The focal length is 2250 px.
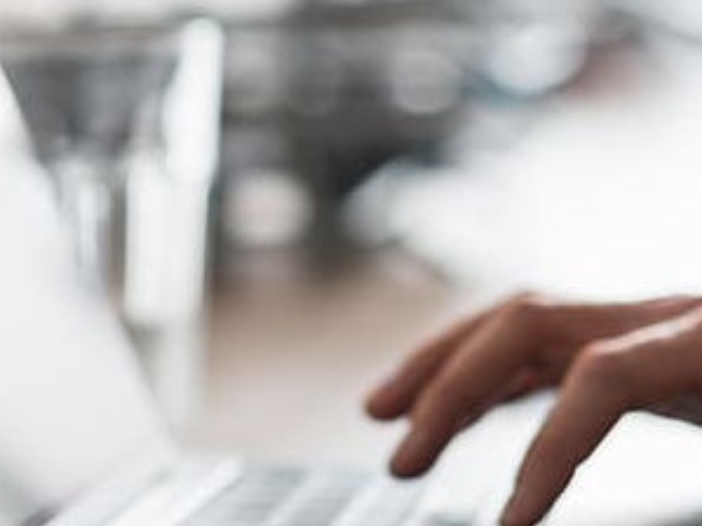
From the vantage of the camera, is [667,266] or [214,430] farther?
[667,266]

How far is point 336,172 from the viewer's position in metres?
1.73

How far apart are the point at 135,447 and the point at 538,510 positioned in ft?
0.74

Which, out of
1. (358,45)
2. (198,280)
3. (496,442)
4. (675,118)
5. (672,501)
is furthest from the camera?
(675,118)

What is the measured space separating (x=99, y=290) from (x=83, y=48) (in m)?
0.19

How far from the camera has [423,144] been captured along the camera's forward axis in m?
1.86

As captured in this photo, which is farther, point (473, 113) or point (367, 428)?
point (473, 113)

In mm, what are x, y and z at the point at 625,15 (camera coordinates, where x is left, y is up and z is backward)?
(-404, 365, -3337)

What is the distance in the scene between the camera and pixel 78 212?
949 mm

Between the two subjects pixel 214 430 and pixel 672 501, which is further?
pixel 214 430

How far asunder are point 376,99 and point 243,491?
3.26ft

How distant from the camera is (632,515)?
0.70 metres

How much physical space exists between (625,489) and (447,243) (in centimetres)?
94

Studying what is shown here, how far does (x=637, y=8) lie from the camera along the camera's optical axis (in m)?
3.74

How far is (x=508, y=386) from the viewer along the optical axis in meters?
0.84

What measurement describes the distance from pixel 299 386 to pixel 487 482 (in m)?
0.30

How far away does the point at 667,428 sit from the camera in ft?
2.87

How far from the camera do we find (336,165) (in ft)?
5.71

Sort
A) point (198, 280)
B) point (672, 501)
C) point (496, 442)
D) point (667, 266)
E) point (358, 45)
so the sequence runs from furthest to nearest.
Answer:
point (358, 45) → point (667, 266) → point (198, 280) → point (496, 442) → point (672, 501)

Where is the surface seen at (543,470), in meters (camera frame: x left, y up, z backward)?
(-0.06, -0.06, -0.66)

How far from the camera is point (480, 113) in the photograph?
194 centimetres

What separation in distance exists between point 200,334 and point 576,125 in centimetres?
171

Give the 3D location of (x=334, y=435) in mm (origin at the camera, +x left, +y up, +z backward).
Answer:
(7, -73, -959)
